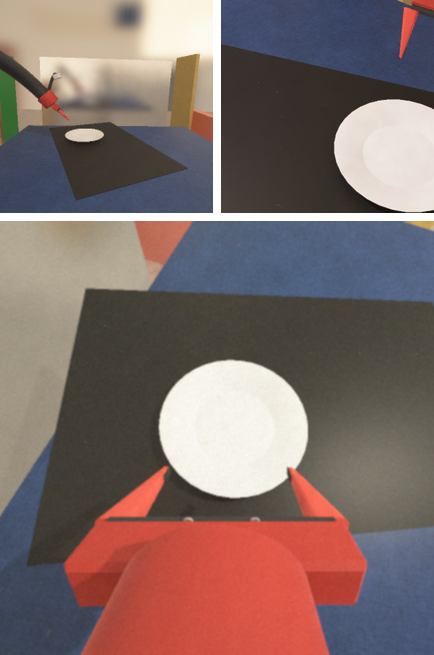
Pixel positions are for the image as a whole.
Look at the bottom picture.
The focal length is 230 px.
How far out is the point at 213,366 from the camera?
0.319 meters

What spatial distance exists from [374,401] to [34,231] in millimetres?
724

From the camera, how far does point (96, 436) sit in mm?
304

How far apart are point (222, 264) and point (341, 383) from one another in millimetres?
307

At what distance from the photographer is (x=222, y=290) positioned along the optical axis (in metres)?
0.395

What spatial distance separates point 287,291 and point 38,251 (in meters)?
0.527

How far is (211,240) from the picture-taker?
1.441ft

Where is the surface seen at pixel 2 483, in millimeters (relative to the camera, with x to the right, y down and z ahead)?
(-512, 109, 621)

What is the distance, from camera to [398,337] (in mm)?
360

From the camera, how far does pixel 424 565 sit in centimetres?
24.5

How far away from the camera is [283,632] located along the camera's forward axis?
0.052m

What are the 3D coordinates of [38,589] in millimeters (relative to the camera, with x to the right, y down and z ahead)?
(-175, 150, 251)

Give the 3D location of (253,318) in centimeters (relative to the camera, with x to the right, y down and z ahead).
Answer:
(6.3, -19.8, 37.2)

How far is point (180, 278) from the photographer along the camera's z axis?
15.89 inches

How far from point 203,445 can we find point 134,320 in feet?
0.756

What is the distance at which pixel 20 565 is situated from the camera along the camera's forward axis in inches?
10.18
